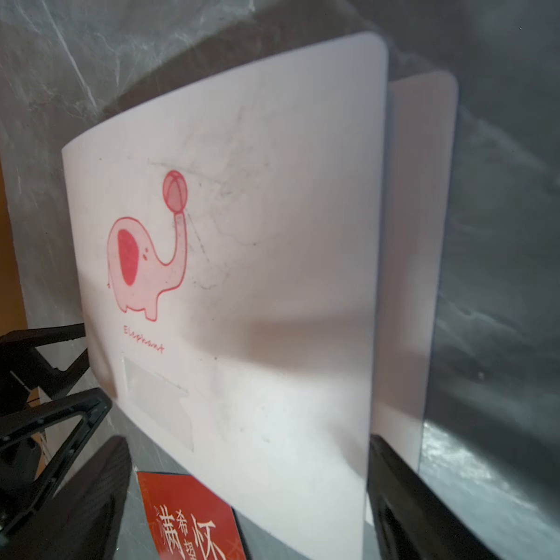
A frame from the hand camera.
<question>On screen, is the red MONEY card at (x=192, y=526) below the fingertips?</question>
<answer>Yes.</answer>
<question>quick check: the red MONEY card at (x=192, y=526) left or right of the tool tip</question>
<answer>Left.</answer>
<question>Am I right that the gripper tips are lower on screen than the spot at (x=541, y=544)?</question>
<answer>No.</answer>
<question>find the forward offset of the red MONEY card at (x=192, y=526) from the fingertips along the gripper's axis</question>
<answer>Around 0.064 meters to go.</answer>
